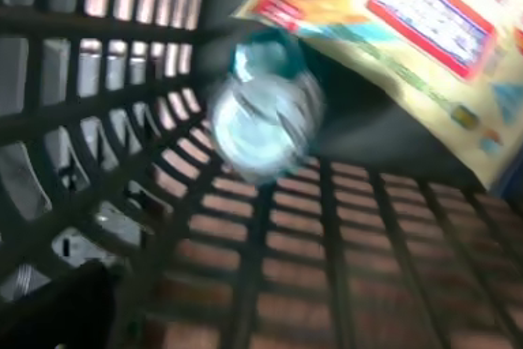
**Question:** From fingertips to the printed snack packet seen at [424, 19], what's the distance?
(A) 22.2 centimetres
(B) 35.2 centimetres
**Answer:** A

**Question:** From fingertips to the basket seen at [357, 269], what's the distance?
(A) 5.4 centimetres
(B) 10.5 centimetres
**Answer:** B

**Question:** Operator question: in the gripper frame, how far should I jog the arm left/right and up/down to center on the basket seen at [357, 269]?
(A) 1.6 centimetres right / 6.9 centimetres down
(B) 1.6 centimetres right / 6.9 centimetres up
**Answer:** A

